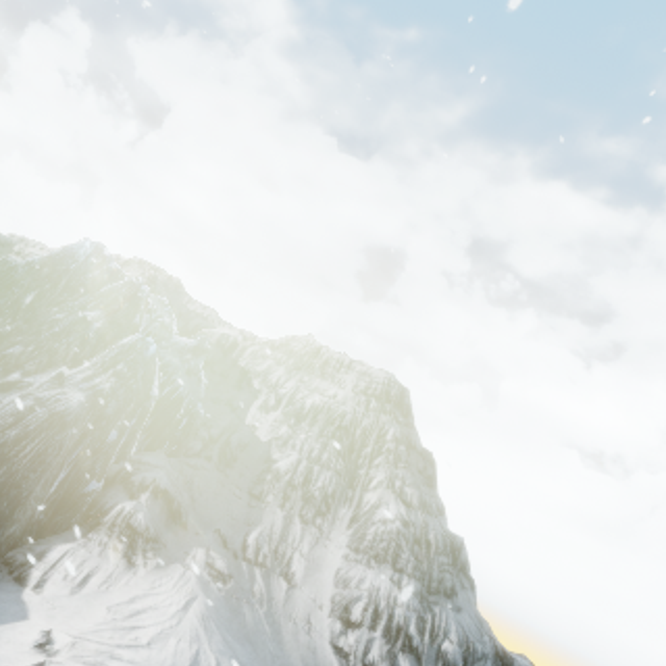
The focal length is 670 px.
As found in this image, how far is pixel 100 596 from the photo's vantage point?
7.94 meters

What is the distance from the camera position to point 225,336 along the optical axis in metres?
15.7

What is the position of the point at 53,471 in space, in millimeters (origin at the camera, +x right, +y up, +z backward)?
(-3945, -1936, -8871)

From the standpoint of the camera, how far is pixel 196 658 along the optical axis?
752cm

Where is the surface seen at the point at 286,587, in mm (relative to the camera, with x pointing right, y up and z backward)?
(-824, -3826, -10435)

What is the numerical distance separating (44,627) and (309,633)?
13.6 feet

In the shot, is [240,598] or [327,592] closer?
[240,598]

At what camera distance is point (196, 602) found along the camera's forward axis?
861 cm

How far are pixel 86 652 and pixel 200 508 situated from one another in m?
3.97

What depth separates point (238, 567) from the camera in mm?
10050

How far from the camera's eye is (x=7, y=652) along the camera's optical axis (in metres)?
6.34

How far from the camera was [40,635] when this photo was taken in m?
6.68

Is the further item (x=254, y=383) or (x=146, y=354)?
(x=254, y=383)

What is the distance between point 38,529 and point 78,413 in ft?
5.61

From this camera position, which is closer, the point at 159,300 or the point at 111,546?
the point at 111,546

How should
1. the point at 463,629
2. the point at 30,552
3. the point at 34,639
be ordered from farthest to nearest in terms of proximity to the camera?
the point at 463,629
the point at 30,552
the point at 34,639

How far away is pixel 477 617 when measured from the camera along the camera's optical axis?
12.6m

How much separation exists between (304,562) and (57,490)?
4.13 metres

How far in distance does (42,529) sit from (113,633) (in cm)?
211

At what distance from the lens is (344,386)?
14039 millimetres

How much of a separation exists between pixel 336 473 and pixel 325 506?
69 centimetres

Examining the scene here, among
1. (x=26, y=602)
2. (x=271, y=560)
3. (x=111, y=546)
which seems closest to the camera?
(x=26, y=602)

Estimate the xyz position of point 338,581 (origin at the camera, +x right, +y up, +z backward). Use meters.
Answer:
(-0.05, -3.82, -10.87)
